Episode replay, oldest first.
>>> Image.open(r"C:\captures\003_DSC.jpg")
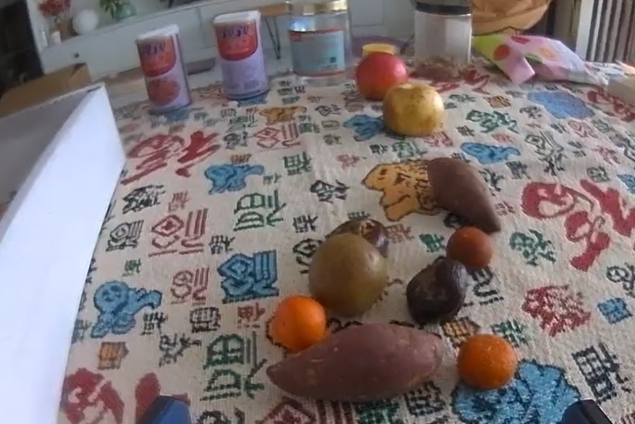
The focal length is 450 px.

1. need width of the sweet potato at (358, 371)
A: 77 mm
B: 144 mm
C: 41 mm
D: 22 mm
C
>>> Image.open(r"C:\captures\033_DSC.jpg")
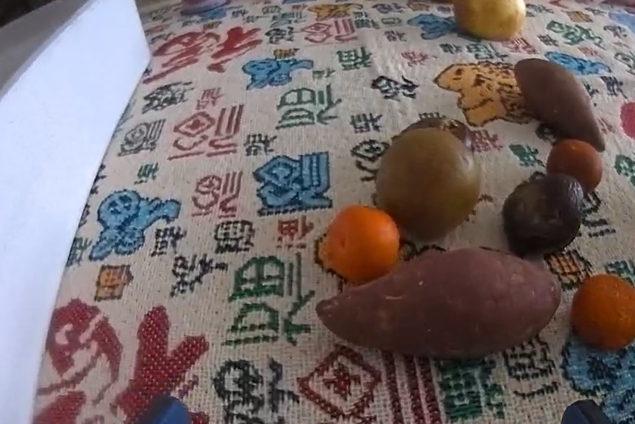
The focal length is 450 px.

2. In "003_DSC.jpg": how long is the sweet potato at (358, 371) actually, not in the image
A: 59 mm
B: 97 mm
B
